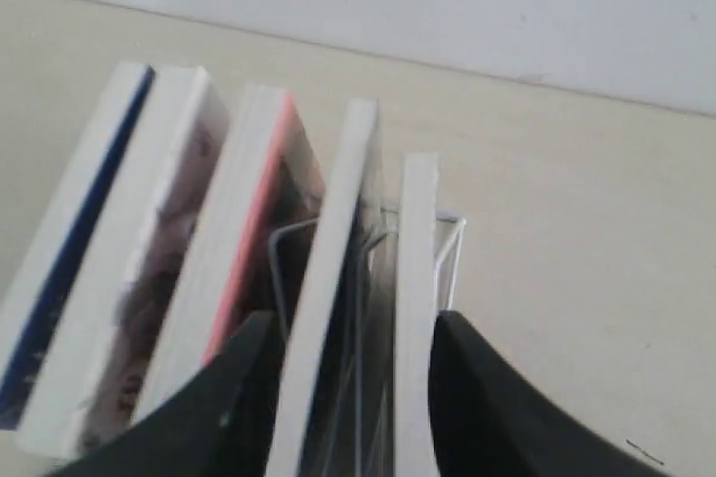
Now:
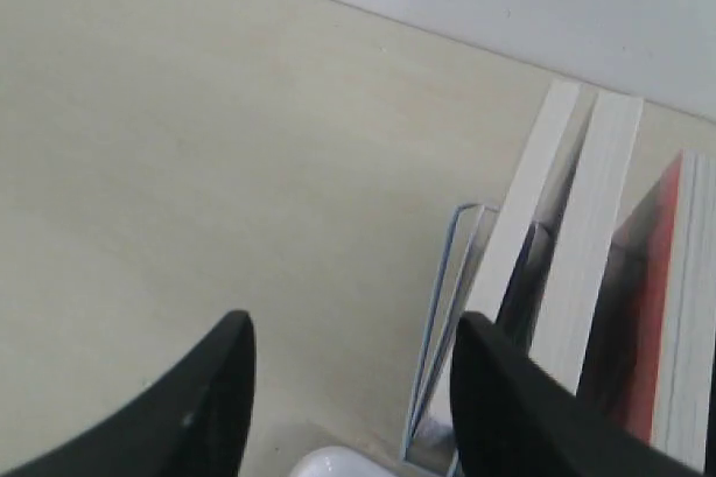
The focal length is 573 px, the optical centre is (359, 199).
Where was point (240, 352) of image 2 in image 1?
on the gripper
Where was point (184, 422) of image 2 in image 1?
on the gripper
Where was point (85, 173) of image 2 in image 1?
out of view
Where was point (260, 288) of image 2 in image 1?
hidden
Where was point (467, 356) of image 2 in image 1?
on the gripper
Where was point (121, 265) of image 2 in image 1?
out of view
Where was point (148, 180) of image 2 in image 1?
out of view
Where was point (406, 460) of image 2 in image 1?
hidden
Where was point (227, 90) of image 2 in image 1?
[11, 113]
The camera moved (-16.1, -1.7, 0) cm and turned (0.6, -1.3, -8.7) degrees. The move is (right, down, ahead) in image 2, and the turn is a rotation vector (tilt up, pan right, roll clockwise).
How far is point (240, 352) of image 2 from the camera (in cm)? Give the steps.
In image 1: it moves with the camera, so can't triangulate
Depth by eye ≈ 10.1 cm
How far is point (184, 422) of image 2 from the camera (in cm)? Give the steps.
In image 1: it moves with the camera, so can't triangulate
Depth by eye ≈ 7.5 cm
